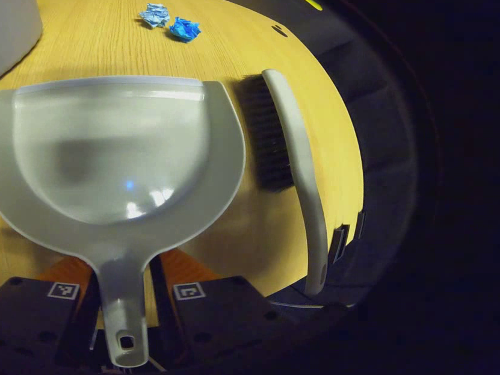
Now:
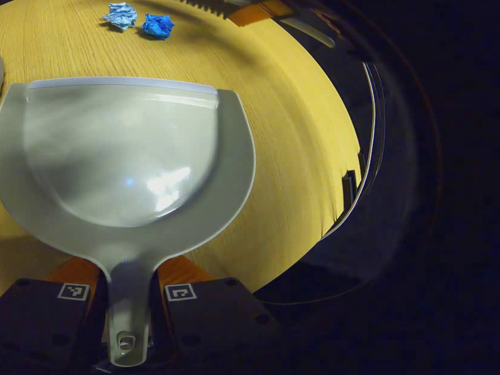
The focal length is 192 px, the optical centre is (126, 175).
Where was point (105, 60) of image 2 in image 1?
[125, 47]
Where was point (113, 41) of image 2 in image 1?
[139, 34]
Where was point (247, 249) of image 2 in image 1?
hidden
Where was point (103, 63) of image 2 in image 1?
[122, 49]
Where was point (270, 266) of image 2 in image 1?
hidden
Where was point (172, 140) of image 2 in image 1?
[152, 118]
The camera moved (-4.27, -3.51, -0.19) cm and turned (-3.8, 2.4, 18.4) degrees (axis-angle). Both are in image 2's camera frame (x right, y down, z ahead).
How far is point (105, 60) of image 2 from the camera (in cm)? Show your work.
In image 1: (125, 47)
Lens distortion: too large to triangulate
Estimated depth ~ 17.2 cm
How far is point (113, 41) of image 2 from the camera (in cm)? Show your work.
In image 1: (139, 34)
Lens distortion: too large to triangulate
Estimated depth ~ 17.4 cm
